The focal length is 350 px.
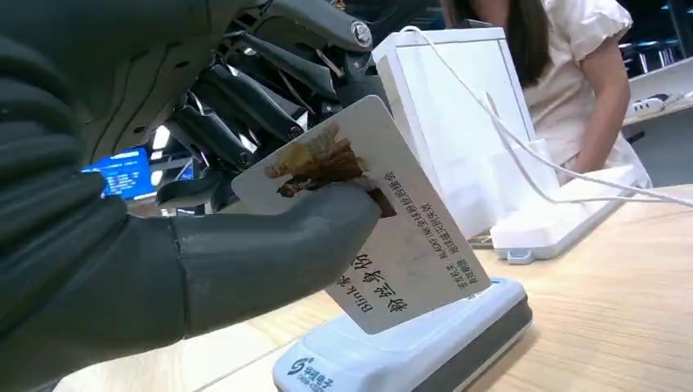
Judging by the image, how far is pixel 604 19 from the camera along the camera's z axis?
0.602 meters

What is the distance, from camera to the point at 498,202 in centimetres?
40.5

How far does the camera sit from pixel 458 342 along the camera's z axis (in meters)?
0.155

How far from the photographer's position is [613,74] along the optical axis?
24.72 inches

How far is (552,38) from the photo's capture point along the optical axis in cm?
66.6

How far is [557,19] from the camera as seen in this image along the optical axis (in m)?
0.650
